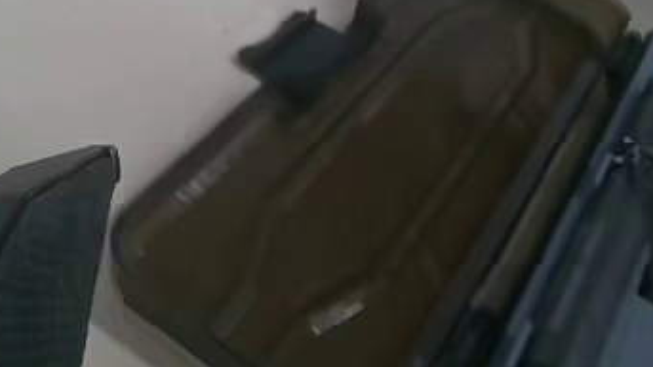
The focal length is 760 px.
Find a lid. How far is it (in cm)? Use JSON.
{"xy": [313, 250], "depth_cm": 18.8}
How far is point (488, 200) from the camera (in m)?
0.210
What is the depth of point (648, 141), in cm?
23.0
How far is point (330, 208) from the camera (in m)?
0.198
